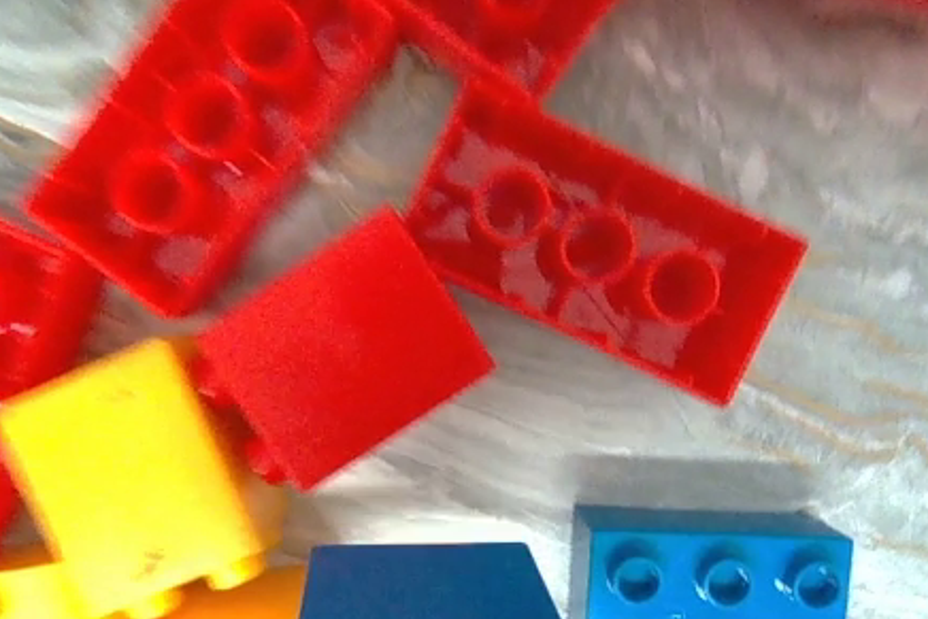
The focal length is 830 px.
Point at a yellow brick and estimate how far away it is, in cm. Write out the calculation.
Pixel: (133, 473)
Edges: (87, 364), (189, 582)
Size in the image = sqrt((189 - 87)^2 + (582 - 364)^2) = 241 px
Physical size ≈ 3.9 cm
Depth = focal length * physical size / size in the image = 830 * 3.9 / 241 = 13.4 cm
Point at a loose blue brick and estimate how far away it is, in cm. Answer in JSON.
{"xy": [711, 600], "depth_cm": 14.6}
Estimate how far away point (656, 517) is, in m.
0.160
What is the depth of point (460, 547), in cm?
11.6
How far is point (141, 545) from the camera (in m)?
0.137
